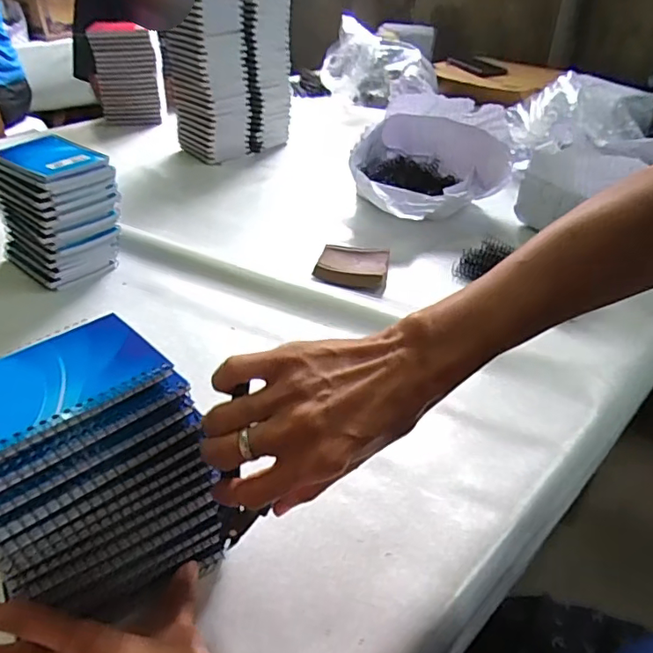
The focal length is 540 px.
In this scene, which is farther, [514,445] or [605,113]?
[605,113]

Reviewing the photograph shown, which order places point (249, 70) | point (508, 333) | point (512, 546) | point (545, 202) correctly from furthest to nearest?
point (249, 70) > point (545, 202) > point (512, 546) > point (508, 333)

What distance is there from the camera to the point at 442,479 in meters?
0.428

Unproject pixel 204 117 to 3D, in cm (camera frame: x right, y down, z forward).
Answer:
(-24.2, -41.2, 104.5)

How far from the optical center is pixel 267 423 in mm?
280

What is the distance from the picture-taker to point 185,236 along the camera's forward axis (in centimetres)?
81.0

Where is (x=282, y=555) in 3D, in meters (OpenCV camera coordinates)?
(-0.032, 0.161, 0.374)

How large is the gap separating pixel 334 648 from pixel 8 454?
216mm

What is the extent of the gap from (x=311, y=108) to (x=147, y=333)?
45.21 inches

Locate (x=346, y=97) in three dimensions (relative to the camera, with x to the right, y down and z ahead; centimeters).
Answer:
(5.0, -60.1, 140.9)

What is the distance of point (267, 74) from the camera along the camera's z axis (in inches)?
42.26

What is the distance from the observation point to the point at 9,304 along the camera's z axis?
25.05 inches

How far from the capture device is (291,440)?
0.902 ft

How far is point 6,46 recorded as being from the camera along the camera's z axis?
2041mm

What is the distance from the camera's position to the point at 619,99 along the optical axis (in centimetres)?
107.1

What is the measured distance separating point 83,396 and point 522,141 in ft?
3.085

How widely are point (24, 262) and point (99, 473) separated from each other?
53.0cm

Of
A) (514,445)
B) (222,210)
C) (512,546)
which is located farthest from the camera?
(222,210)

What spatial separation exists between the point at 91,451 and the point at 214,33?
0.898 meters

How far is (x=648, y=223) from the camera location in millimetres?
321

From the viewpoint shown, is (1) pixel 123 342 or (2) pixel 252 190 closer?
(1) pixel 123 342

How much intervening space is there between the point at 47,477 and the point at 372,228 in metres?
0.631

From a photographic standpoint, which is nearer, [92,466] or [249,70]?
[92,466]
